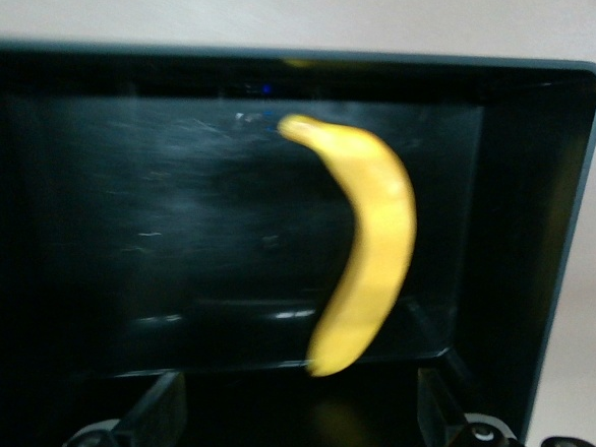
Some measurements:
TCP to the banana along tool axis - 9.0 centimeters
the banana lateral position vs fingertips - Right: 3.7 centimeters
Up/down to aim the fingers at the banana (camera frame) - Up
